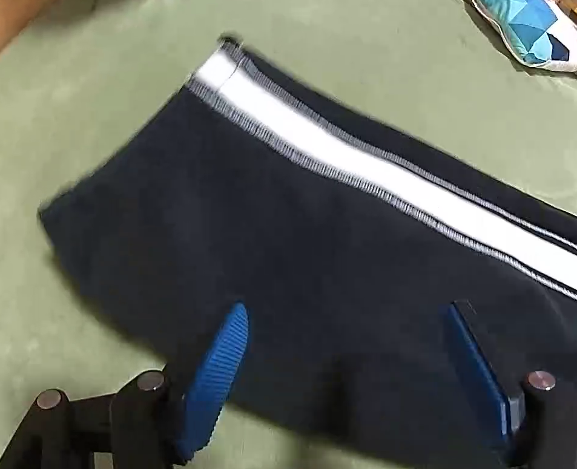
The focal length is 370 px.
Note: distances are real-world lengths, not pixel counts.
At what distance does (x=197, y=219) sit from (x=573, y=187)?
41.8cm

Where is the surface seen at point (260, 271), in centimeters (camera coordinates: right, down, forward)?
(-1.5, 2.0, 20.1)

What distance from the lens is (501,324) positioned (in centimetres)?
21.2

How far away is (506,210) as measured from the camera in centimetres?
25.9

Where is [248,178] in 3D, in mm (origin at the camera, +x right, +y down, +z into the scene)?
(-25, -34, 226)

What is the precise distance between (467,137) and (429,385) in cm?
26.6

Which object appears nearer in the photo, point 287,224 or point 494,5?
point 287,224

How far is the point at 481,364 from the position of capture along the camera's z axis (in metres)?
0.078

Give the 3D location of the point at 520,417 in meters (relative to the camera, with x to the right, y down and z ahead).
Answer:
(0.047, 0.040, 0.060)

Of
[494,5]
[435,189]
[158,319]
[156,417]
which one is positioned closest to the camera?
[156,417]

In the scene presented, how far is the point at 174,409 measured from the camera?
0.237 feet

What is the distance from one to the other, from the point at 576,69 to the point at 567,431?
0.791m

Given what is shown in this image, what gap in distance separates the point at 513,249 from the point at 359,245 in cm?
12.8

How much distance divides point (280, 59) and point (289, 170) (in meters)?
0.166

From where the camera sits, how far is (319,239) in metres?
0.217

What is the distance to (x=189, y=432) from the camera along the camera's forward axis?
0.231 feet

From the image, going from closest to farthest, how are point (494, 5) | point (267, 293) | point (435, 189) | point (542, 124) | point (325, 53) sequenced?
point (267, 293) → point (435, 189) → point (325, 53) → point (542, 124) → point (494, 5)

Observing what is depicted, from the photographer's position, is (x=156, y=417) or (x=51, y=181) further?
(x=51, y=181)

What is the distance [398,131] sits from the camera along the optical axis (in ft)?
0.933

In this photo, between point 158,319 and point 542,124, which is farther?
point 542,124

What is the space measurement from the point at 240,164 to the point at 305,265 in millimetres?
75

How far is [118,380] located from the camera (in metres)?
0.169

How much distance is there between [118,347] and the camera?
0.584 ft
